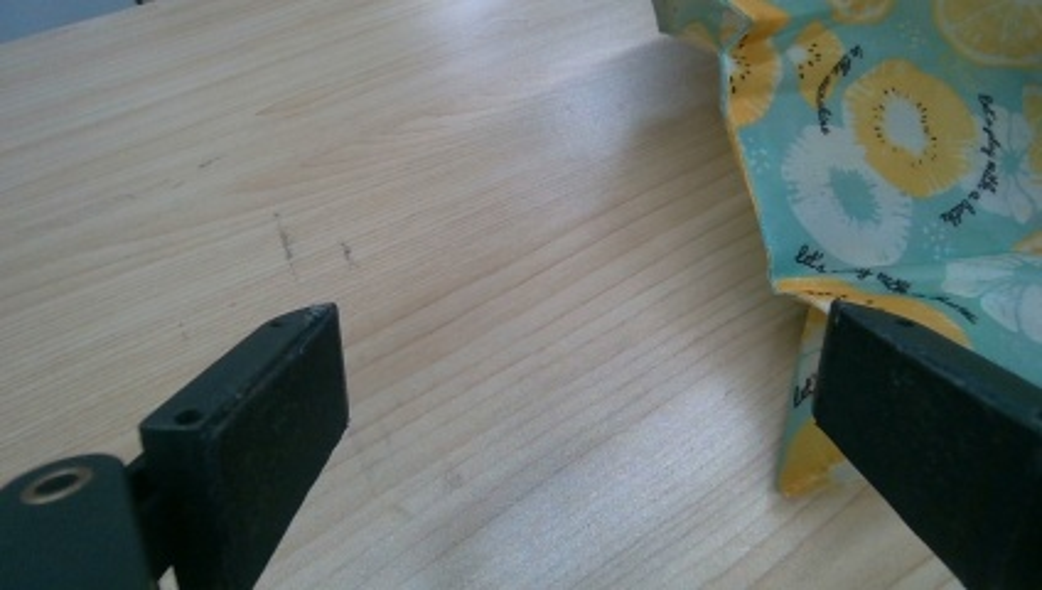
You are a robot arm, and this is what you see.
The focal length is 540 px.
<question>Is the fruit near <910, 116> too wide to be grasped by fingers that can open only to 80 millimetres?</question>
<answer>No.</answer>
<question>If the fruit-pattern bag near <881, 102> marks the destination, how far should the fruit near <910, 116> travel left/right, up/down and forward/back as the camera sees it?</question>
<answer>Left by 10 millimetres, up by 4 millimetres and back by 1 millimetre.</answer>
